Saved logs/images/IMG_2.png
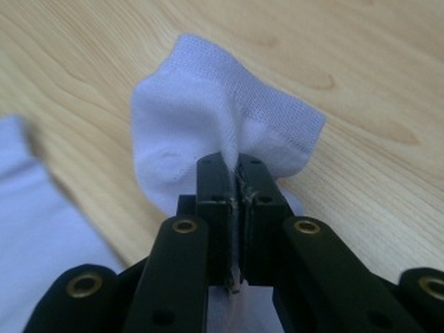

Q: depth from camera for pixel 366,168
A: 6.2 inches
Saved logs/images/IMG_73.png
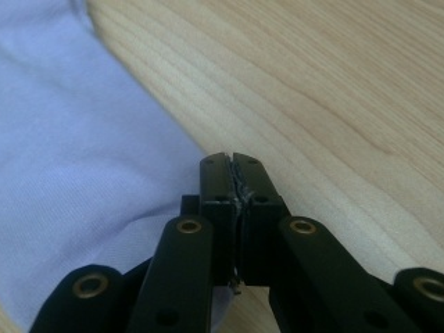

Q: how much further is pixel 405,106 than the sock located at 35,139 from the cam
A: 1.0 inches
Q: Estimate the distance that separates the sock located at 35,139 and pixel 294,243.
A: 4.2 inches
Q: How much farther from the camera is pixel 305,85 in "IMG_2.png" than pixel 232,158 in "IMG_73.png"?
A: 2.5 inches
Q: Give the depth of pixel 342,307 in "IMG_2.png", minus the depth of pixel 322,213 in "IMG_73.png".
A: -2.9 inches
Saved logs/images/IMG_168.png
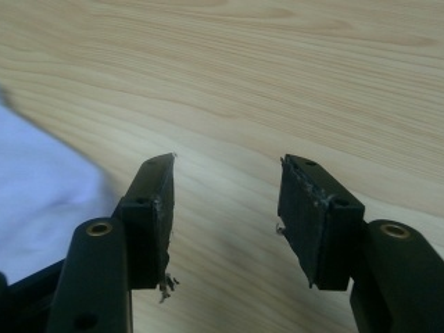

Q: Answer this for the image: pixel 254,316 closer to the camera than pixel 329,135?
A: Yes
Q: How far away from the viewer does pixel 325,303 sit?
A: 4.8 inches
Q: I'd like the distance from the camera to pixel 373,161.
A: 6.0 inches
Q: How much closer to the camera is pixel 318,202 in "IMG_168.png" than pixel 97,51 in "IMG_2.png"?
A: 4.0 inches
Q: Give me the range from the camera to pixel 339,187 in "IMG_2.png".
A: 6.1 inches
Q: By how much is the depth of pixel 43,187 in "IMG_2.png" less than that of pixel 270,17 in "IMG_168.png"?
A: 2.4 inches
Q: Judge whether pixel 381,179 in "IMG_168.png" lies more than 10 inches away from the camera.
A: No
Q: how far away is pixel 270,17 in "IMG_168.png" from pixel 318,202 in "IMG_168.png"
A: 6.8 inches
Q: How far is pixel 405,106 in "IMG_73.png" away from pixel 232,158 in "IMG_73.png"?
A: 3.4 inches
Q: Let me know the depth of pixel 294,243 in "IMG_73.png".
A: 2.6 inches
